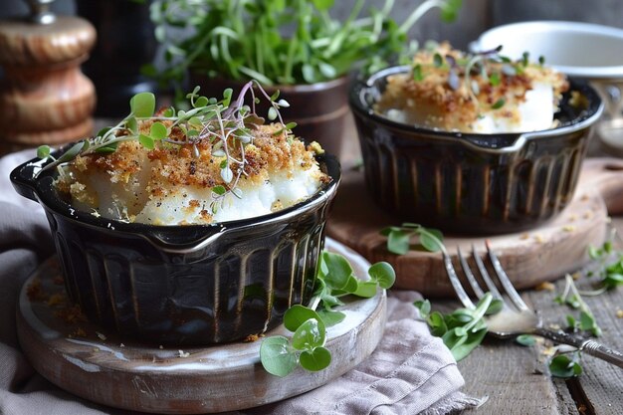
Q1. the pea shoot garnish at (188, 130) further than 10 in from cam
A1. yes

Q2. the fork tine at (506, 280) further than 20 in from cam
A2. yes

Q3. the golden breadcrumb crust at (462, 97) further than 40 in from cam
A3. no

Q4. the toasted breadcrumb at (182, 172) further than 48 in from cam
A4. no

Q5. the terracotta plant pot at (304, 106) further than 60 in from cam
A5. no

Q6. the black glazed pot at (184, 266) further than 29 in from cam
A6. no

